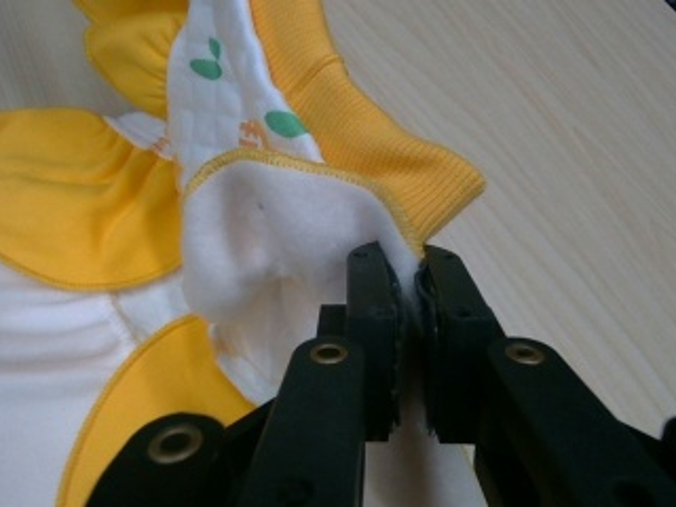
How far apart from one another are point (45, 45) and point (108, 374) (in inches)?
7.35

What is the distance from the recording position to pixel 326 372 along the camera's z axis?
6.6 cm

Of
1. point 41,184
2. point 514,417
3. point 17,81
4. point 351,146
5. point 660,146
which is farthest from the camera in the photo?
point 660,146

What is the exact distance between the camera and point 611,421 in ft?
0.18

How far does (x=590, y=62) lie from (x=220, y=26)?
288 mm

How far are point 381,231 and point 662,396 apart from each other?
0.20m

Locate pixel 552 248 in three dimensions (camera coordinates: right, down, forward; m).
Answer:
(0.116, -0.003, 0.242)

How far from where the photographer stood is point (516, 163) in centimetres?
26.3

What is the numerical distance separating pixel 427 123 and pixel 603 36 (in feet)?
0.57

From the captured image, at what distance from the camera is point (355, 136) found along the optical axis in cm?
10.1

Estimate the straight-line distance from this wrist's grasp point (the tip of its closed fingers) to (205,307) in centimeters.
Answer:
4.9

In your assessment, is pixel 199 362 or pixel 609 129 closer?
pixel 199 362

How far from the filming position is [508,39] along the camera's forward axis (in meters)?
0.31

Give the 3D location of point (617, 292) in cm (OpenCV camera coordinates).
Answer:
(14.9, 2.1, 23.6)

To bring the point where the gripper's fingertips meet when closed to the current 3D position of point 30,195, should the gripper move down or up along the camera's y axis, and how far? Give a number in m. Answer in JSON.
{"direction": "up", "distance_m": 0.031}

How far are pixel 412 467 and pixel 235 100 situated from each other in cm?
10.2

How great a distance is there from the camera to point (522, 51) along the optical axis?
305 millimetres

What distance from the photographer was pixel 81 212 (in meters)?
0.20

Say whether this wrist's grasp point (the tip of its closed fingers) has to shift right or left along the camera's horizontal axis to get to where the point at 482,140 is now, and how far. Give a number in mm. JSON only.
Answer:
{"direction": "right", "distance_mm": 71}

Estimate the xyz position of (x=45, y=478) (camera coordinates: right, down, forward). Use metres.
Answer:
(-0.104, 0.080, 0.168)

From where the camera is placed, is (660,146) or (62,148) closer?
(62,148)

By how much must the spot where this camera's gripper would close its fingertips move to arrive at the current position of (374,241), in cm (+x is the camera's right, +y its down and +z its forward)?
(-0.6, -0.9, -1.4)

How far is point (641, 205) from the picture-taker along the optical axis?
0.26m

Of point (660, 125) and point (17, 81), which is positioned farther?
point (660, 125)

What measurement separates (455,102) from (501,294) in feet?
0.41

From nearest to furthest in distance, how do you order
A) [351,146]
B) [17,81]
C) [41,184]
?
[351,146], [41,184], [17,81]

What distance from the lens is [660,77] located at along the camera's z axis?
316mm
